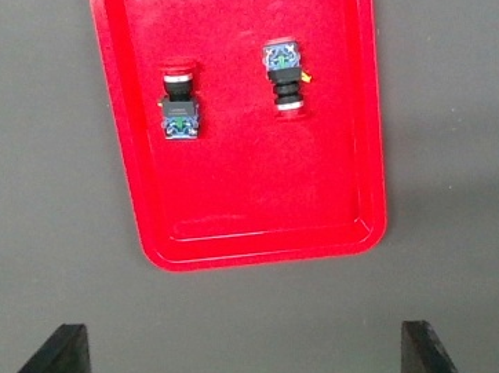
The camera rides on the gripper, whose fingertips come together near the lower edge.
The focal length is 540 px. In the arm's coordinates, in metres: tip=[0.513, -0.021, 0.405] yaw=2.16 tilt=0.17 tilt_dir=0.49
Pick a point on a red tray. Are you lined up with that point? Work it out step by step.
Red tray: pixel (269, 185)
Going straight down, the gripper lands at: (277, 115)
Error right in the image ≈ -0.011 m
Error up in the image ≈ -0.077 m
Image right, in the arm's axes = (cos(yaw), sin(yaw)) = (cos(2.16), sin(2.16)) = (-0.556, 0.831)
Image up, in the arm's axes = (-sin(yaw), cos(yaw)) = (-0.831, -0.556)
Move = error right · image right + error up · image up = -0.011 · (-0.556, 0.831) + (-0.077) · (-0.831, -0.556) = (0.070, 0.034) m
New position = tip + move = (0.513, -0.021) + (0.070, 0.034) = (0.583, 0.013) m
Length of the move = √(0.070² + 0.034²) = 0.078 m
Lined up (within 0.02 m)? 0.078 ≥ 0.02, so no
